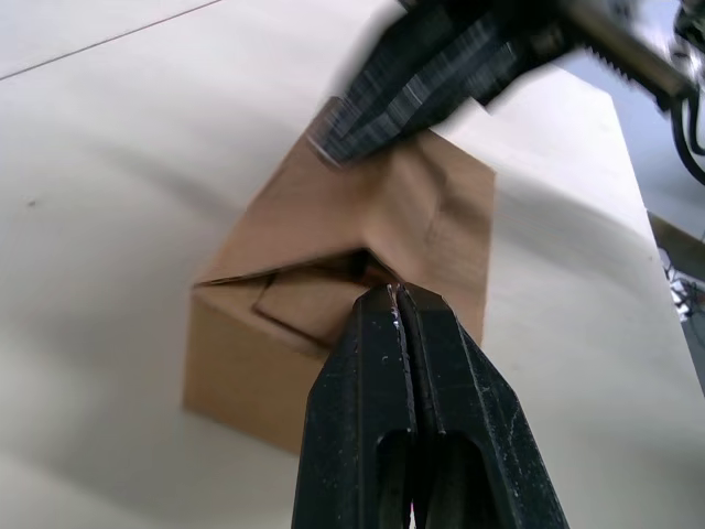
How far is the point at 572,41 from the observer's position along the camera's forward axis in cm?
11.7

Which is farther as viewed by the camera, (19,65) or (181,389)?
(19,65)

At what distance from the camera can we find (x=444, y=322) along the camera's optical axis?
74 mm

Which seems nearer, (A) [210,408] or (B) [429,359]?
(B) [429,359]

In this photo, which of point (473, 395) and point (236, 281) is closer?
point (473, 395)

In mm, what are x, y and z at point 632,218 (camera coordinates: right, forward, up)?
(211, 326, 32)

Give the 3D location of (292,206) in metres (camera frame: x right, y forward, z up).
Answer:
(-0.015, 0.106, 0.013)

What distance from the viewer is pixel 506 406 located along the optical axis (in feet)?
0.204

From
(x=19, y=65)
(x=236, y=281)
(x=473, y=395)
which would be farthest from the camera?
(x=19, y=65)

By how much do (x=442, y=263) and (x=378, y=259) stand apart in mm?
29

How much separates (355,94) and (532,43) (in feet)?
0.171

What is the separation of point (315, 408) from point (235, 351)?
4.2cm

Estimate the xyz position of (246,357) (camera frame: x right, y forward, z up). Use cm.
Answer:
(-2.4, 9.8, -2.1)

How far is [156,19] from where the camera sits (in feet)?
0.853

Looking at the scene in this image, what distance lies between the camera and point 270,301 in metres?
0.091

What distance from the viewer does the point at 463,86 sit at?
118mm

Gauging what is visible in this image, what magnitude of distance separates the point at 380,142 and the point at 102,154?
129 mm

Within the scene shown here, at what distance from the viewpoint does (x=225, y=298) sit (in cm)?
9.0

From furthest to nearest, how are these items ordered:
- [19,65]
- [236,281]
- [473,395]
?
[19,65], [236,281], [473,395]

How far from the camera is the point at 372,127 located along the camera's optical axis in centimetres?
11.2

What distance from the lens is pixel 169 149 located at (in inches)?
7.58

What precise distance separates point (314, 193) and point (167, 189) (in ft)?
0.316
